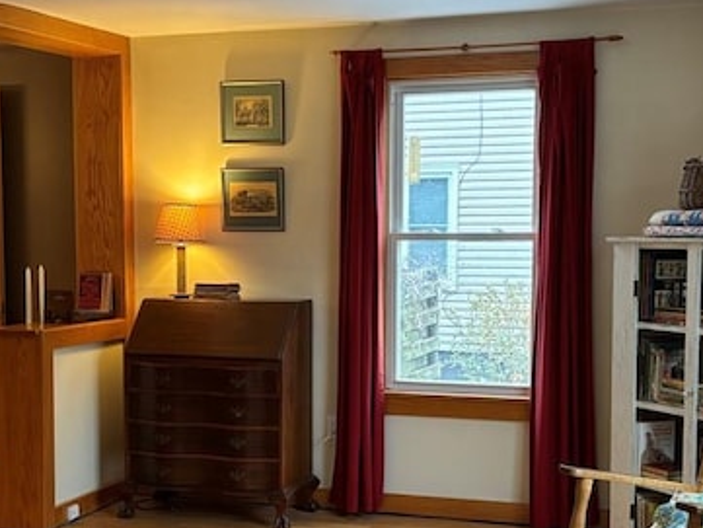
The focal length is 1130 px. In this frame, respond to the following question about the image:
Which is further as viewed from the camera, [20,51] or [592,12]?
[20,51]

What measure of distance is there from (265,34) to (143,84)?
698mm

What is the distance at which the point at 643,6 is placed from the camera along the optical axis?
16.3ft

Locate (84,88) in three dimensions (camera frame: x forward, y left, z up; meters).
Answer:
(5.74, 1.35, 0.88)

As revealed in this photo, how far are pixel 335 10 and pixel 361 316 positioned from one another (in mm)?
1393

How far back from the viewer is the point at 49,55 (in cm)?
595

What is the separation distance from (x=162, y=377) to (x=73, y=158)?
140 centimetres

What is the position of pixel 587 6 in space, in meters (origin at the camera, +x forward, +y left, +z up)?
(5.01, -1.02, 1.11)

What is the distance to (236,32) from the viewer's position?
5587mm

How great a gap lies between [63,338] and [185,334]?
557mm

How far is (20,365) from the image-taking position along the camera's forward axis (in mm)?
4981

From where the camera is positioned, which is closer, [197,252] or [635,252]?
[635,252]

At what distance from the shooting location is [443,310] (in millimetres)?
5371

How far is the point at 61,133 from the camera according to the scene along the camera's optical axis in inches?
234

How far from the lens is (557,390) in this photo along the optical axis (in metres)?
5.03

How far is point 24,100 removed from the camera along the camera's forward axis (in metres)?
6.00

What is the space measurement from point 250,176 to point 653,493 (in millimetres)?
2409

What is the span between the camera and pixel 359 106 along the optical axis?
17.5 ft

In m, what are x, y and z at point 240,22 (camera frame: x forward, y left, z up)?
(5.36, 0.52, 1.13)

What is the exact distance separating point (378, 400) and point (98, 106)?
204 centimetres

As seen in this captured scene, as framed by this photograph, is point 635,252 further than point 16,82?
No
